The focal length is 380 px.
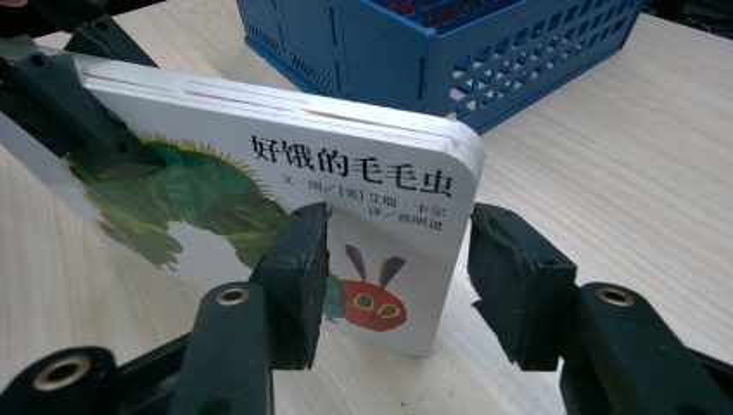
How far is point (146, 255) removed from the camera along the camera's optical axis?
196mm

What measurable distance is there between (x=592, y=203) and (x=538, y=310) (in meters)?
0.191

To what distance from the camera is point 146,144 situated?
106mm

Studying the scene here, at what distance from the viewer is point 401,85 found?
21.5cm

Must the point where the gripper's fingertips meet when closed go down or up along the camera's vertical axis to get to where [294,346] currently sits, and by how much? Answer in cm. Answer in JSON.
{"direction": "down", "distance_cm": 2.1}

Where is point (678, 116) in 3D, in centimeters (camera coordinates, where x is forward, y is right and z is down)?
(28.0, 23.5, -6.8)

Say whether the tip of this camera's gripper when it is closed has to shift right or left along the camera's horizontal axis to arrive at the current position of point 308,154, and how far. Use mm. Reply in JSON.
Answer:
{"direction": "left", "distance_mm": 22}

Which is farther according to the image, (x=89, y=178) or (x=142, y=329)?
(x=142, y=329)

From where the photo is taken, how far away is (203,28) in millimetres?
405

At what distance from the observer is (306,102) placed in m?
0.087

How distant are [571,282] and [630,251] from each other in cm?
17.5

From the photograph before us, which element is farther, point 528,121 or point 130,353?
point 528,121

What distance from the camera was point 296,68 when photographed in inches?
12.53

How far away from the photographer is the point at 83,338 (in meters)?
0.188

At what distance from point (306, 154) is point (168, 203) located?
0.294ft

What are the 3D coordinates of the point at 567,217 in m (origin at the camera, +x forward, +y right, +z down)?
(0.224, 0.121, 0.006)

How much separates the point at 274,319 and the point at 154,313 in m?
0.158

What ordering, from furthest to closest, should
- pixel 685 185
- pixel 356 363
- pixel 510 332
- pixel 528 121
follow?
1. pixel 528 121
2. pixel 685 185
3. pixel 356 363
4. pixel 510 332

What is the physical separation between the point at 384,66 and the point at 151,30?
1.080ft

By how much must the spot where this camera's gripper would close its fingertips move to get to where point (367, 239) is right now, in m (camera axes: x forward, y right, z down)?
(-0.009, -0.008, 0.002)

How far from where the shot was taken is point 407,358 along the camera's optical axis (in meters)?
0.175

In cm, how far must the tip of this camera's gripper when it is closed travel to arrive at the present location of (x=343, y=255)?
2.0

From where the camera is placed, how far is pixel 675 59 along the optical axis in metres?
0.329

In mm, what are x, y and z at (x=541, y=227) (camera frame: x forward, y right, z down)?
(220, 103, 12)

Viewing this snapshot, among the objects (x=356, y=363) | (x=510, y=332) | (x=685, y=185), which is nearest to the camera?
(x=510, y=332)

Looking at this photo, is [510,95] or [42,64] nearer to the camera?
[42,64]

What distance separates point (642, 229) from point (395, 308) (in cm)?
16.8
